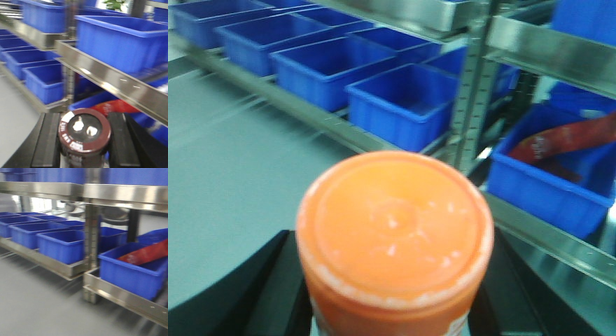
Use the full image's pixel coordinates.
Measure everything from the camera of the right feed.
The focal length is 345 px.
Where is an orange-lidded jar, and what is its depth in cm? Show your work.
Position in the image: (395, 231)
Opposite edges: (297, 243), (493, 243)
Size in the image = 493 − 297 = 196 px
Physical size ≈ 5.0 cm
Depth = focal length × physical size ÷ size in the image = 345 × 5.0 ÷ 196 = 8.8 cm
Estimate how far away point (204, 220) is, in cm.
141.1
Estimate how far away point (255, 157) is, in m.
1.700
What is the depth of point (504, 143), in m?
1.122
